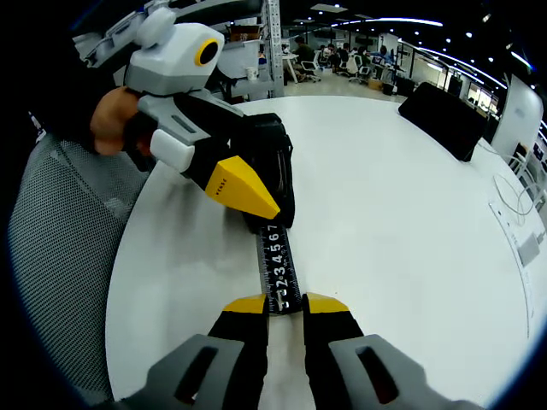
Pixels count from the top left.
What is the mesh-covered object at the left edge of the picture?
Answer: It looks like part of a grey mesh chair.
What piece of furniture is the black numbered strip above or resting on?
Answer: It is over a white table.
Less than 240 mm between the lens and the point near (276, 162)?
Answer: Yes.
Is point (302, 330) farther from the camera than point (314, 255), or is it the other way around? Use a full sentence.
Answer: Seen from the camera, of point (302, 330) and point (314, 255) the further one is point (314, 255).
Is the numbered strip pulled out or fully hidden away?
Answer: The numbered strip is pulled out, with its markings showing.
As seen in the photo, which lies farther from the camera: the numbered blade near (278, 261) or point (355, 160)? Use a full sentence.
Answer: From the camera's viewpoint, the farther of the numbered blade near (278, 261) and point (355, 160) is point (355, 160).
